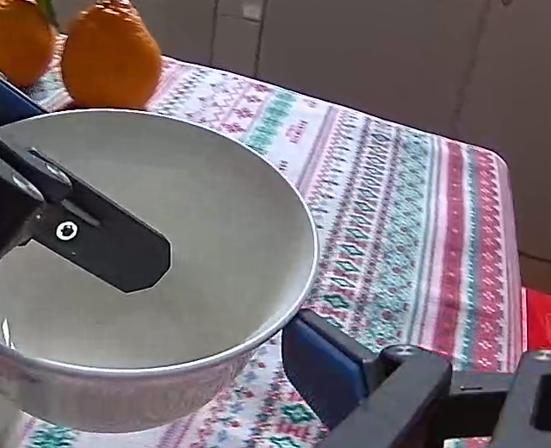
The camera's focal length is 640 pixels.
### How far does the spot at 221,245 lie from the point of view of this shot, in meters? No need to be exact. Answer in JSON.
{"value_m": 0.19}

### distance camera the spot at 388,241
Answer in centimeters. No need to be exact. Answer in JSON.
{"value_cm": 43}

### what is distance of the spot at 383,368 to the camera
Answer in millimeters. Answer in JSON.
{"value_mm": 113}

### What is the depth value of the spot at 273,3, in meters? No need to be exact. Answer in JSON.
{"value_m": 1.07}

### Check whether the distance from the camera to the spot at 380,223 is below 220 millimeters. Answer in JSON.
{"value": false}

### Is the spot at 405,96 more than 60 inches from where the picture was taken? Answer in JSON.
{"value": false}

